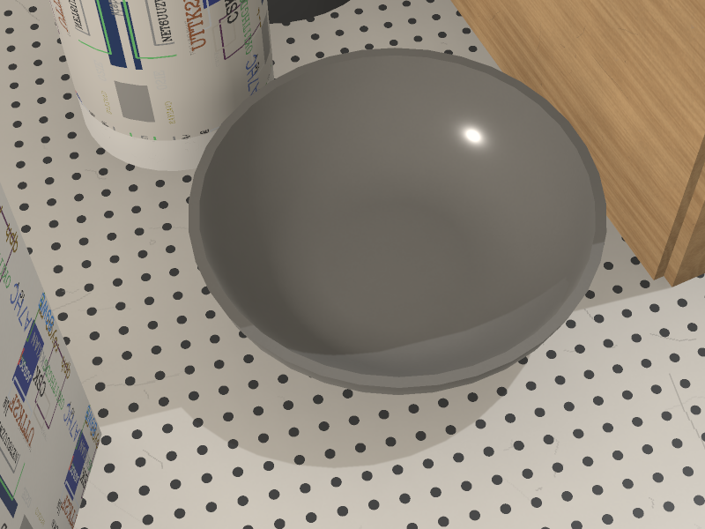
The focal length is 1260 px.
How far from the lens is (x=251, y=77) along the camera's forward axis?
0.377 metres

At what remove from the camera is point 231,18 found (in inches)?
13.78

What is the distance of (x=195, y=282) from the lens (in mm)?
368

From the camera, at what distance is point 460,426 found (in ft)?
1.122

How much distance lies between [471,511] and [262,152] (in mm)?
120

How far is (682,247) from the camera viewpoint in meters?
0.351

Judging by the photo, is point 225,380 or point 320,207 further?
point 320,207

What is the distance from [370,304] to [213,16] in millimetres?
91

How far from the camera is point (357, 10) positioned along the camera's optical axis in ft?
1.405

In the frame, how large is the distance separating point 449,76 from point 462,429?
0.105 metres

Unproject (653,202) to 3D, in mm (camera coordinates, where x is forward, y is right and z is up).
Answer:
(349, 83, 17)

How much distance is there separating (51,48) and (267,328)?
0.142 m

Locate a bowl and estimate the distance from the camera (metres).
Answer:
[397, 219], 0.375 metres

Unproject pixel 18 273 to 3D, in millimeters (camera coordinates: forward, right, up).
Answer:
(263, -70, -2)

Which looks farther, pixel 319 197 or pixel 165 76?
pixel 319 197

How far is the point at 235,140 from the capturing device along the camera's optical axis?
1.183 ft

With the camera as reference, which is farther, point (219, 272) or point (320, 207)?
point (320, 207)

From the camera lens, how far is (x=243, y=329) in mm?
320
